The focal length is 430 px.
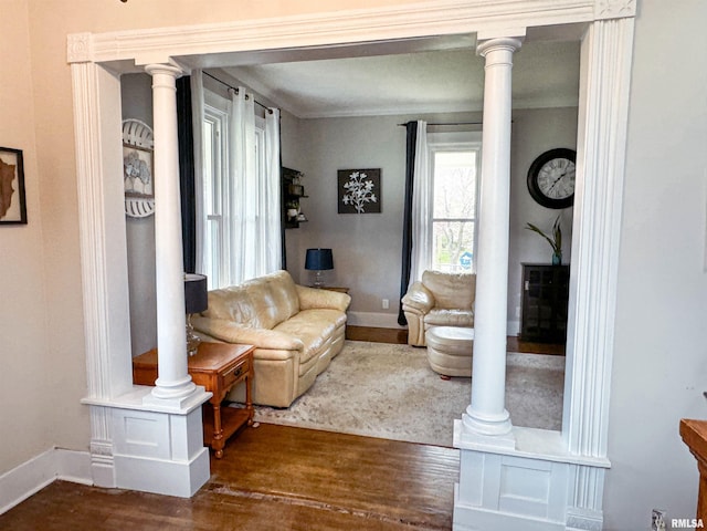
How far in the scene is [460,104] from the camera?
17.6ft

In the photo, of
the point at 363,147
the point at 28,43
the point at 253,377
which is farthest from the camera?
the point at 363,147

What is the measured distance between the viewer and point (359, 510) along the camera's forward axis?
220cm

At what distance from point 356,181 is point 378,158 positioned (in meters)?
0.42

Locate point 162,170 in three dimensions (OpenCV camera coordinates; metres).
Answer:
(-0.96, -0.48, 2.18)

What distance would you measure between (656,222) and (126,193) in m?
2.74

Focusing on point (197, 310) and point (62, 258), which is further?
point (197, 310)

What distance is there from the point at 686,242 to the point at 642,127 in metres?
0.49

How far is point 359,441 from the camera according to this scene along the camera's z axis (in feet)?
9.45

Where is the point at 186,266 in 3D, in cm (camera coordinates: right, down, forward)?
(-129, 0, 334)

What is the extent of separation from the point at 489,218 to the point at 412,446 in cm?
168

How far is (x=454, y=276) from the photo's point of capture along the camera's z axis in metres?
5.31

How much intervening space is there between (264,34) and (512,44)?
1.09m

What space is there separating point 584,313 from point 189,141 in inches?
114

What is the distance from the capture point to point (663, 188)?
172cm

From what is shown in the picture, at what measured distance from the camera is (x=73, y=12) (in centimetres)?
219

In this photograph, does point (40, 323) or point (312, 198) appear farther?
point (312, 198)

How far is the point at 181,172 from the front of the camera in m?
3.29

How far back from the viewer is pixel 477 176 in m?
5.49

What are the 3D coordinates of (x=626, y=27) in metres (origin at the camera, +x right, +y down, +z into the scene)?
(1.06, -0.92, 1.67)

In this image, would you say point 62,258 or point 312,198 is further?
point 312,198

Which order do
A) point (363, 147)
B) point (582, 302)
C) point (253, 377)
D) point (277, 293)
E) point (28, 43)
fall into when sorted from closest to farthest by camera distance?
1. point (582, 302)
2. point (28, 43)
3. point (253, 377)
4. point (277, 293)
5. point (363, 147)

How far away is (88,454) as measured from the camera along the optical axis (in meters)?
2.40
